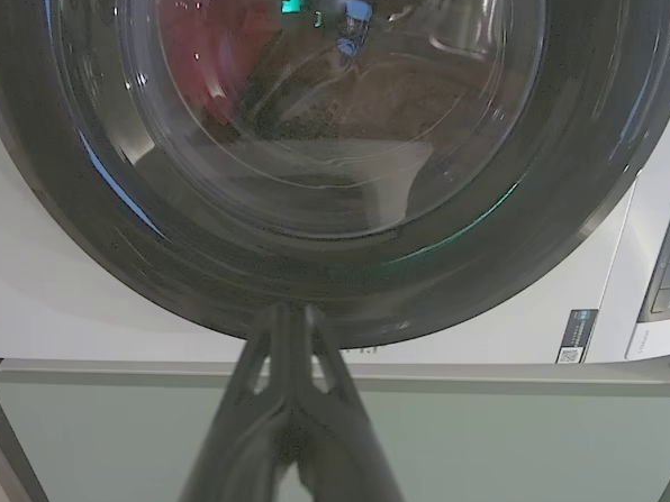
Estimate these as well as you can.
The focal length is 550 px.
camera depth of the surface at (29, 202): 462mm
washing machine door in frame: yep
